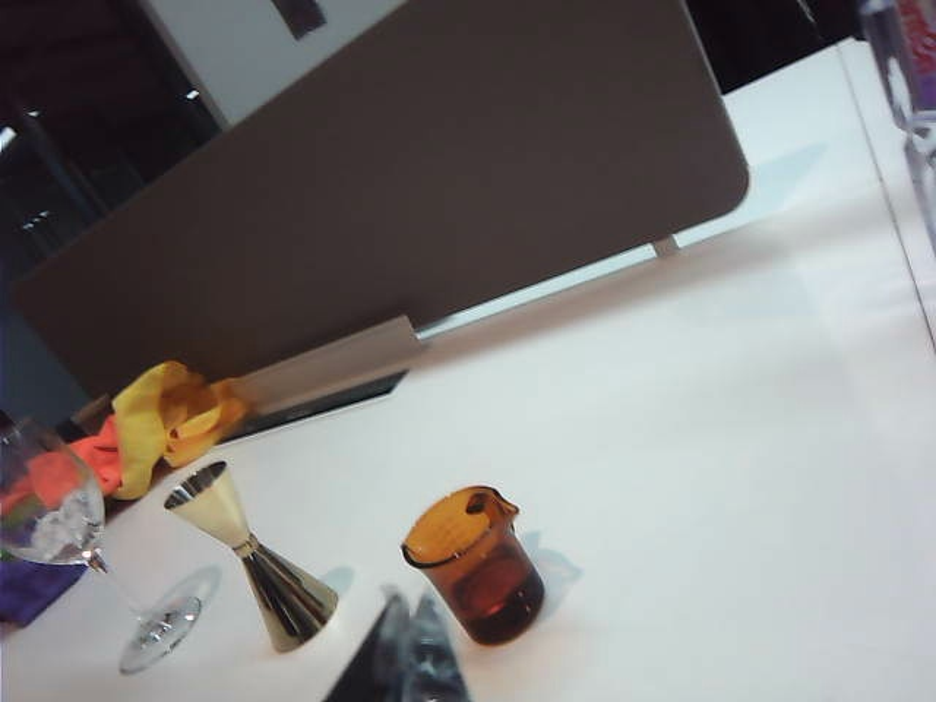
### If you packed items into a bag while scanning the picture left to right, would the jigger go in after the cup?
no

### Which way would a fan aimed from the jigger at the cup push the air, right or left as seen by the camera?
right

